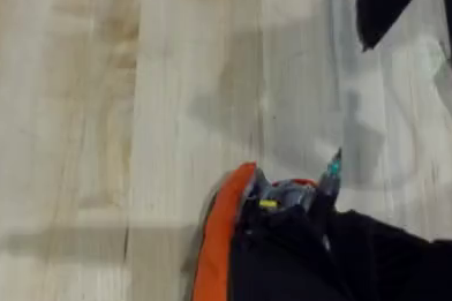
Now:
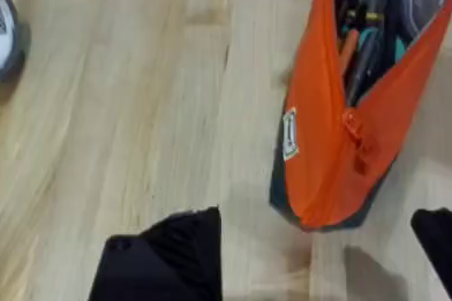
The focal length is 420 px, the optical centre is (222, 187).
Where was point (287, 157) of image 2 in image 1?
out of view
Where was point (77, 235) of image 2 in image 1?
out of view
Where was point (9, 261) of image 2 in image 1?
out of view
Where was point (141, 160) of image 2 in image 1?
out of view
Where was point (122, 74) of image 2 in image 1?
[11, 272]
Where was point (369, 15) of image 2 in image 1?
[261, 203]
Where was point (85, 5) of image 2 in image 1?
out of view
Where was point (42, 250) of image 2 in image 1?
out of view
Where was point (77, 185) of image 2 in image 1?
out of view
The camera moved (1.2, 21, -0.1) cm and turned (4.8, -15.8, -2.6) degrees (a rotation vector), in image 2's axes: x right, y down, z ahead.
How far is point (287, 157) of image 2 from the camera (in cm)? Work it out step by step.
Same point in image 1: out of view, so can't triangulate
Depth by eye: about 32.7 cm
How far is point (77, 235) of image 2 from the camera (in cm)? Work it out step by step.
Same point in image 1: out of view, so can't triangulate
Depth by eye: about 35.5 cm
